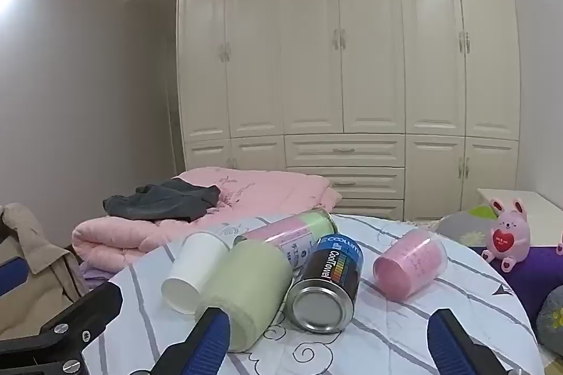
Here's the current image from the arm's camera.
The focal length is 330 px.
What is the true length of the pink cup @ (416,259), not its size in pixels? Approx. 9.1 centimeters
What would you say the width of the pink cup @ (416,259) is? Approx. 5.9 centimeters
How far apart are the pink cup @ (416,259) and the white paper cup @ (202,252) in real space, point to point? Approx. 24.3 centimeters
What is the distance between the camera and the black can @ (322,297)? Approx. 28.9 centimeters
